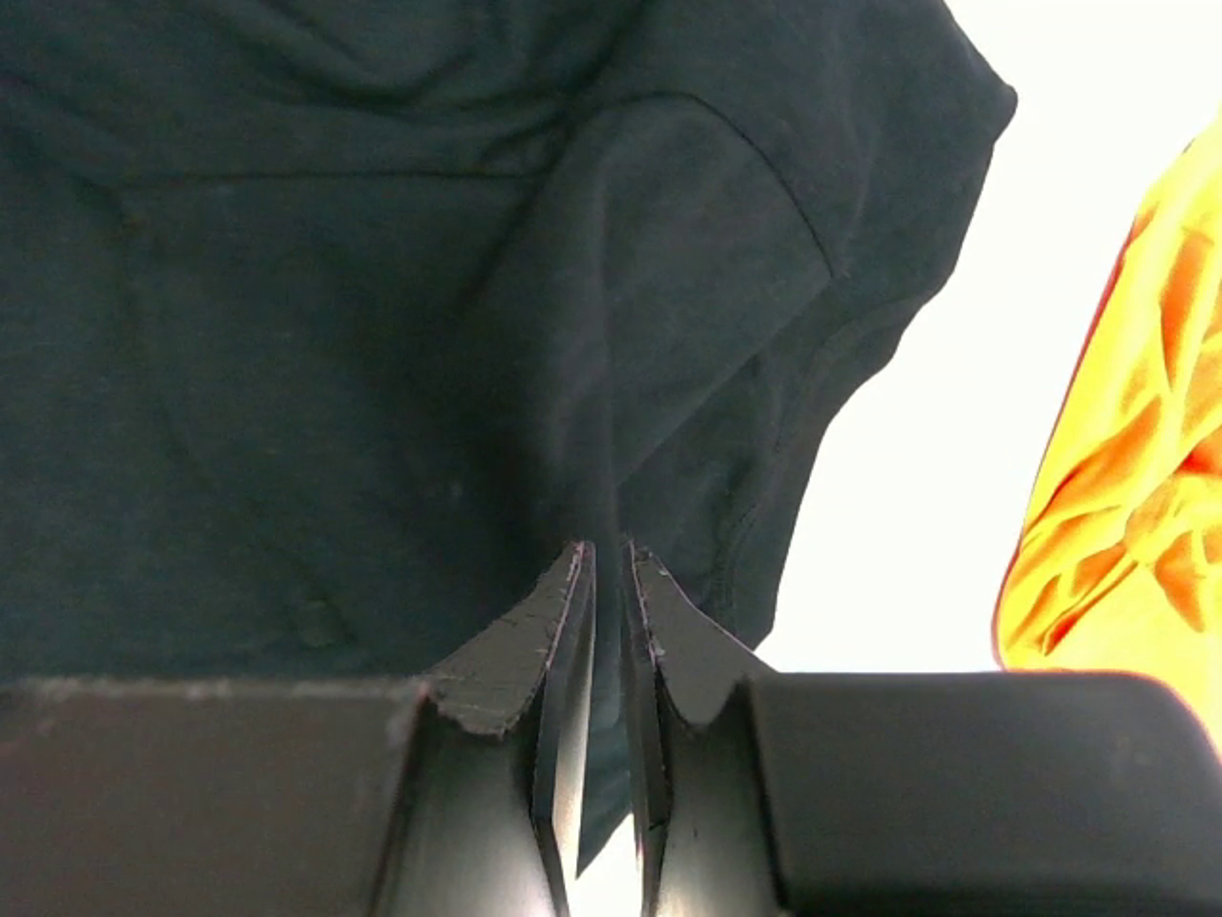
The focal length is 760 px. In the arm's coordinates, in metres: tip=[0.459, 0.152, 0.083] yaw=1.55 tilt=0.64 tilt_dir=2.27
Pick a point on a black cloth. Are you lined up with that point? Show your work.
Black cloth: at (396, 297)
Spot straight below the gripper: (501, 454)
Offset right in the image: about -0.018 m
Offset up in the image: about 0.040 m
Image right, in the arm's axes = (cos(yaw), sin(yaw)) = (cos(1.55), sin(1.55)) = (0.021, 1.000)
Image up, in the arm's axes = (-sin(yaw), cos(yaw)) = (-1.000, 0.021)
Move = offset right * image right + offset up * image up = -0.018 * (0.021, 1.000) + 0.040 * (-1.000, 0.021) = (-0.040, -0.017) m
Goal = tip + move = (0.459, 0.152) + (-0.040, -0.017) = (0.419, 0.135) m
Length of the move = sqrt((-0.040)^2 + (-0.017)^2) = 0.043 m
Lined up (within 0.02 m)? 0.043 >= 0.02, so no
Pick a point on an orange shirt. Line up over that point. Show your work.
Orange shirt: at (1114, 581)
Spot straight below the gripper: (501, 454)
Offset right in the image: about 0.299 m
Offset up in the image: about -0.133 m
Image right, in the arm's axes = (cos(yaw), sin(yaw)) = (cos(1.55), sin(1.55)) = (0.021, 1.000)
Image up, in the arm's axes = (-sin(yaw), cos(yaw)) = (-1.000, 0.021)
Move = offset right * image right + offset up * image up = 0.299 * (0.021, 1.000) + (-0.133) * (-1.000, 0.021) = (0.139, 0.296) m
Goal = tip + move = (0.459, 0.152) + (0.139, 0.296) = (0.598, 0.448) m
Length of the move = sqrt(0.139^2 + 0.296^2) = 0.327 m
Already lined up (within 0.02 m)? 0.327 >= 0.02, so no
